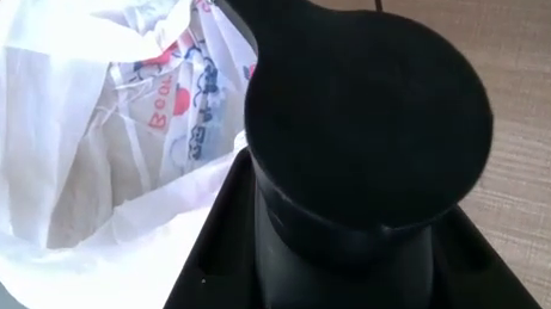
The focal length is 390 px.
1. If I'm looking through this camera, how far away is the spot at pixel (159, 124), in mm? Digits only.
375
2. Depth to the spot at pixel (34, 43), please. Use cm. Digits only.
35.3
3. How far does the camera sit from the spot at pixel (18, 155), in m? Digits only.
0.362
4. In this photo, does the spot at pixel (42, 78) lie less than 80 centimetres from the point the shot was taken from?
yes
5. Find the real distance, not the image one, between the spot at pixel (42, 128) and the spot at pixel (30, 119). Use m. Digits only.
0.012
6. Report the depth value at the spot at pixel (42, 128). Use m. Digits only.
0.372
